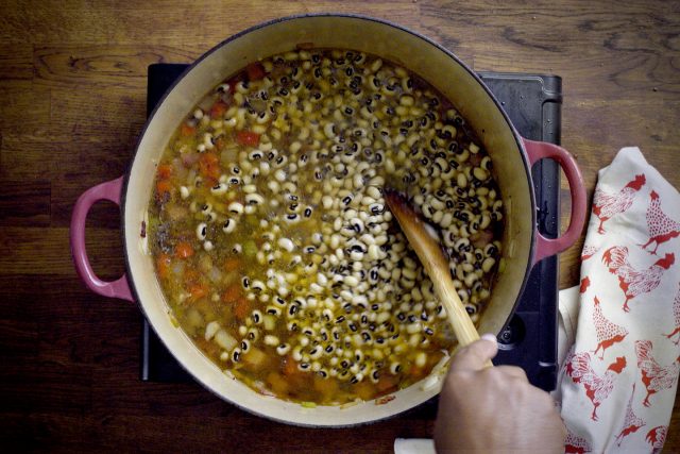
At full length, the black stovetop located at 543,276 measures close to 32.8 cm.
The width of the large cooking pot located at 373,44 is 37.2 cm.
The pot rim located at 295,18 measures 29.1 cm across.
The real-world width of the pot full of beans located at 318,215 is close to 37.8 cm.
